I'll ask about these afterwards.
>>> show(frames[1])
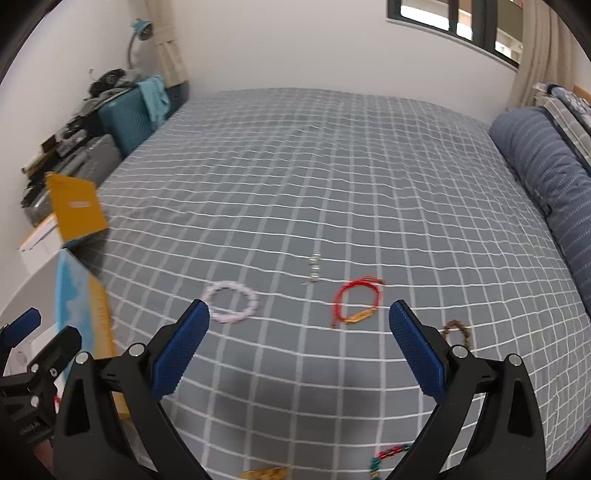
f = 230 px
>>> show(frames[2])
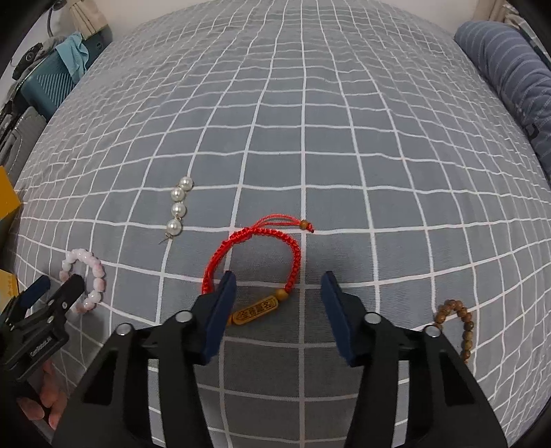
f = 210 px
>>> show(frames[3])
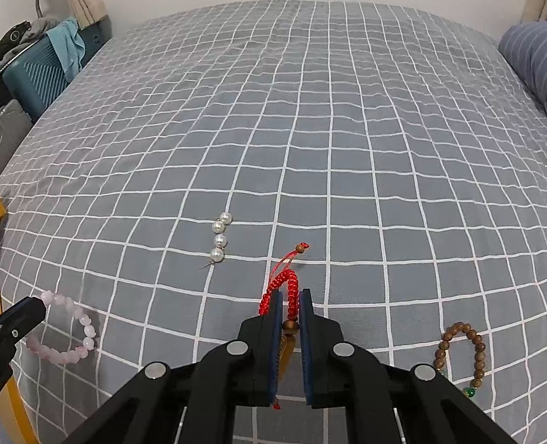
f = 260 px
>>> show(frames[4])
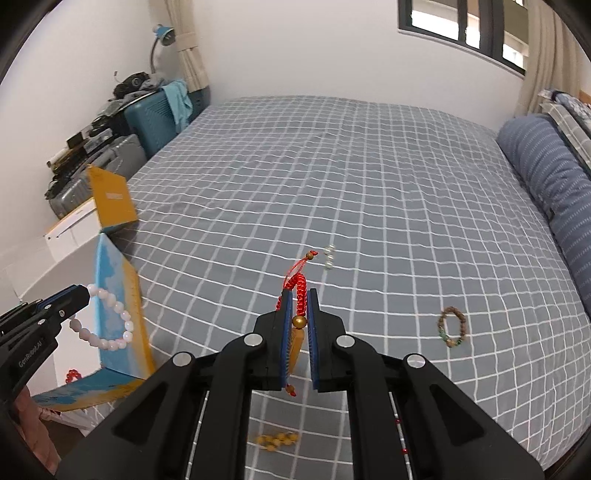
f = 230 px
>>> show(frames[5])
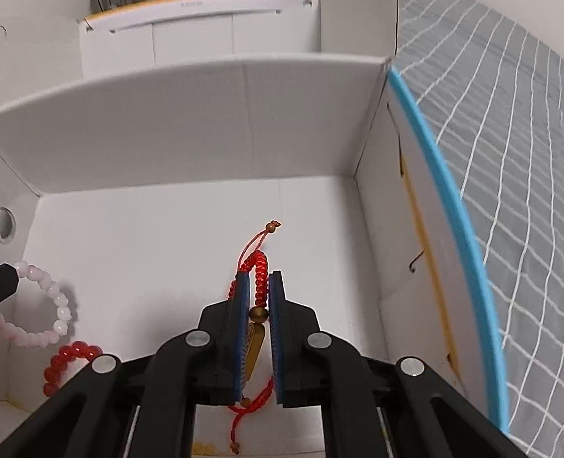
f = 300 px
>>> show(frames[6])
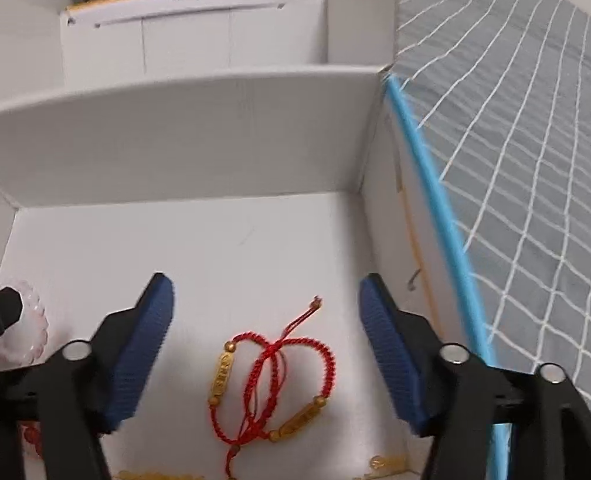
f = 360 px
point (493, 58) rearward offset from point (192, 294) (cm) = 25.1
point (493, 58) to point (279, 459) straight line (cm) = 64.4
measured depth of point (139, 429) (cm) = 20.1
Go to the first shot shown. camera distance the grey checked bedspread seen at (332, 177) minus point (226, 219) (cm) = 9.1
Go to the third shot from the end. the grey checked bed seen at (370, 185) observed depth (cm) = 53.6
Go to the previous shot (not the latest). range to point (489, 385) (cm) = 8.5
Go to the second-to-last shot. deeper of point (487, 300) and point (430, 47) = point (430, 47)
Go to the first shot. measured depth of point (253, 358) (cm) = 24.2
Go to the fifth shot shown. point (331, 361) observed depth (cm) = 7.3
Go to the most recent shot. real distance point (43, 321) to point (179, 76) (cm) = 20.6
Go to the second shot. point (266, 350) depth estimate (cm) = 11.2
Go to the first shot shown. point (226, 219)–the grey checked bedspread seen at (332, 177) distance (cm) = 25.2
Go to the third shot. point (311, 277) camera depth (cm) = 20.7
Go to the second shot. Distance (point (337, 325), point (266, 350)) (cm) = 5.6
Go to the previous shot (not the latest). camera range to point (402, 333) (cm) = 17.3
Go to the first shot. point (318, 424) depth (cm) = 19.0
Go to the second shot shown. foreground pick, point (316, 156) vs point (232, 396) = point (232, 396)
